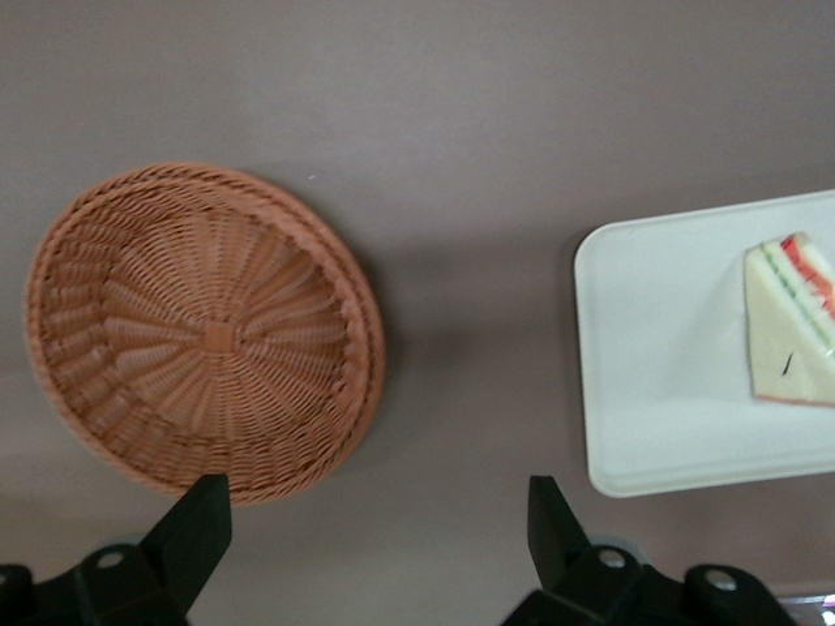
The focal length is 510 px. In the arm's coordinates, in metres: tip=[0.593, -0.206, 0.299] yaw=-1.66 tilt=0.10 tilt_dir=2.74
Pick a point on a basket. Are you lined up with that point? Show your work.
Basket: at (202, 333)
Spot straight below the gripper: (414, 294)
Gap right in the picture: about -0.188 m
Gap up in the picture: about -0.031 m
Picture right, in the arm's axes = (cos(yaw), sin(yaw)) = (cos(-1.66), sin(-1.66)) = (-0.089, -0.996)
Picture up, in the arm's axes = (-sin(yaw), cos(yaw)) = (0.996, -0.089)
Move = gap right * picture right + gap up * picture up = -0.188 * (-0.089, -0.996) + (-0.031) * (0.996, -0.089) = (-0.014, 0.190) m
Goal = tip + move = (0.593, -0.206) + (-0.014, 0.190) = (0.579, -0.016) m
Length of the move = sqrt((-0.014)^2 + 0.190^2) = 0.191 m
Lined up (within 0.02 m)? 0.191 >= 0.02, so no
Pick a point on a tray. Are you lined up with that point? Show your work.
Tray: at (666, 354)
Spot straight below the gripper: (414, 294)
Gap right in the picture: about 0.226 m
Gap up in the picture: about -0.057 m
Picture right, in the arm's axes = (cos(yaw), sin(yaw)) = (cos(-1.66), sin(-1.66)) = (-0.089, -0.996)
Picture up, in the arm's axes = (-sin(yaw), cos(yaw)) = (0.996, -0.089)
Move = gap right * picture right + gap up * picture up = 0.226 * (-0.089, -0.996) + (-0.057) * (0.996, -0.089) = (-0.077, -0.220) m
Goal = tip + move = (0.593, -0.206) + (-0.077, -0.220) = (0.516, -0.426) m
Length of the move = sqrt((-0.077)^2 + (-0.220)^2) = 0.233 m
Lined up (within 0.02 m)? 0.233 >= 0.02, so no
